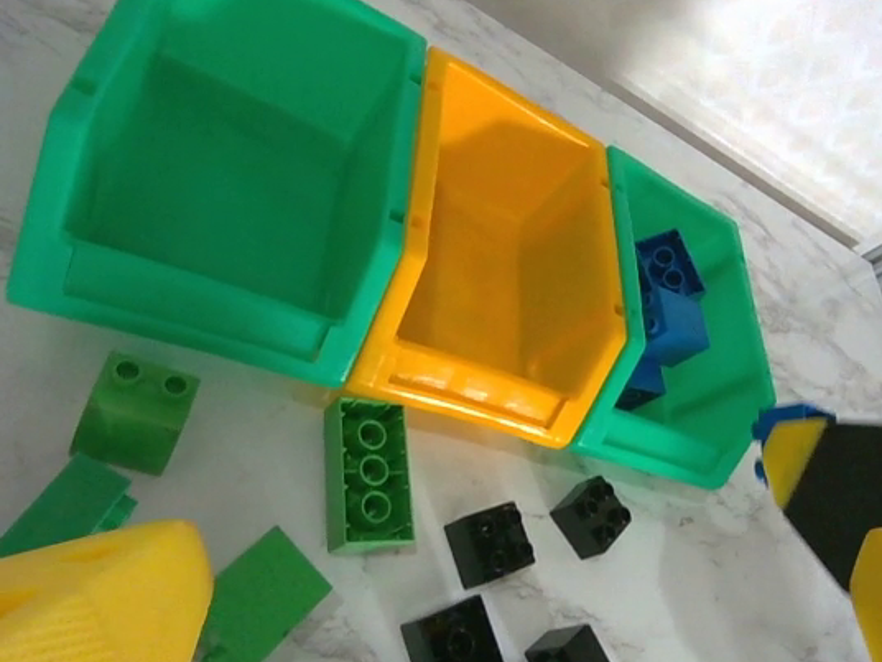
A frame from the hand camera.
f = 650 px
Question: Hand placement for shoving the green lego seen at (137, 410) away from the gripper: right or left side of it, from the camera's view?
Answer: Right.

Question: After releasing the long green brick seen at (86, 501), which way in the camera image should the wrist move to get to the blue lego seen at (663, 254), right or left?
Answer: Right.

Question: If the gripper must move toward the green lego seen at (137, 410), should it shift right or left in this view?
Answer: Left.

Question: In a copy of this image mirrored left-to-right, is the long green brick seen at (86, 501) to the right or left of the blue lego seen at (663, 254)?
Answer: Right.

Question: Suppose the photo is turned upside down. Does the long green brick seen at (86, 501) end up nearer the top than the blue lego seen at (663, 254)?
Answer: Yes.

